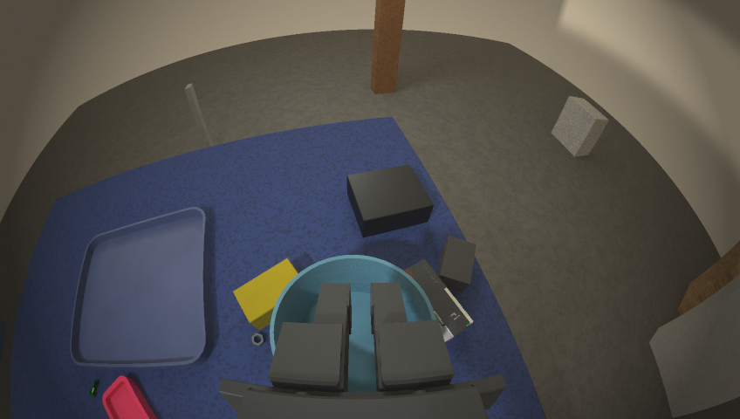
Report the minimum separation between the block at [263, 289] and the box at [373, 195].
4 inches
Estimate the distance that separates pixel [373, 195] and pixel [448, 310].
7 inches
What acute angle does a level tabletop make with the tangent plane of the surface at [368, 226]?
90°
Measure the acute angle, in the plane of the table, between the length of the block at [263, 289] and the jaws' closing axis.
38°
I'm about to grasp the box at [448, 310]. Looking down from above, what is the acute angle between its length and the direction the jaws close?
60°
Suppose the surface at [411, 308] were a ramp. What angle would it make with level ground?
88°
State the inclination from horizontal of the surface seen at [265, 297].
0°
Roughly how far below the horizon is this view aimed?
51°
